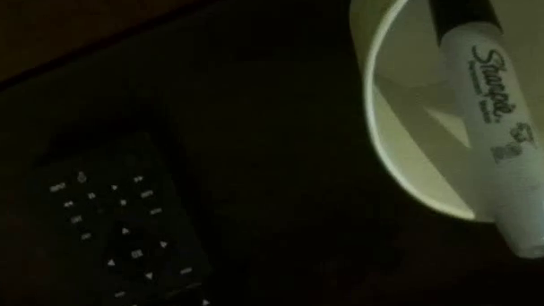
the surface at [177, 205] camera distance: 278 mm
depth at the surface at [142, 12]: 282 mm
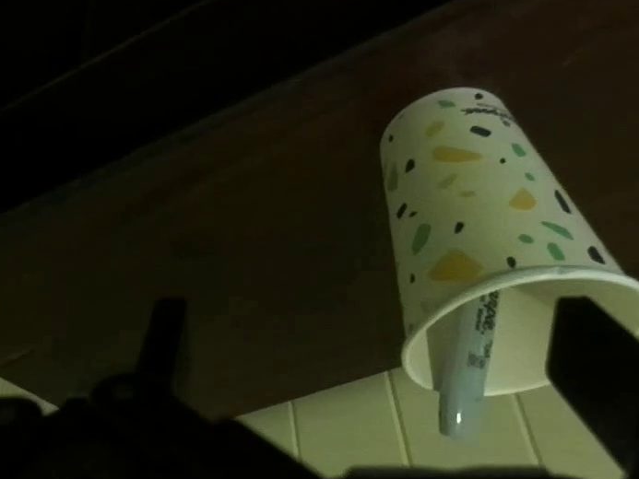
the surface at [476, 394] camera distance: 282 mm
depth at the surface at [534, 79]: 308 mm
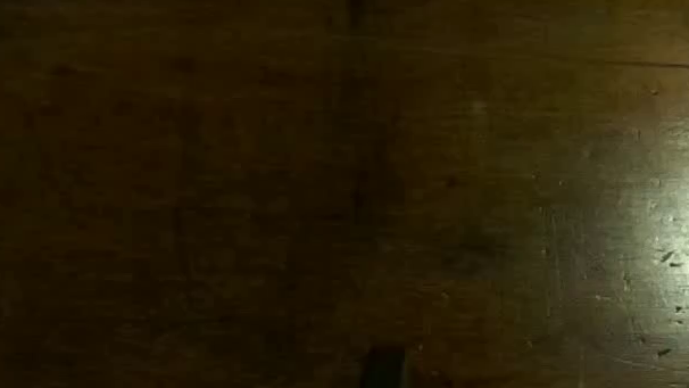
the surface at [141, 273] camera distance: 404 mm
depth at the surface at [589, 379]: 379 mm
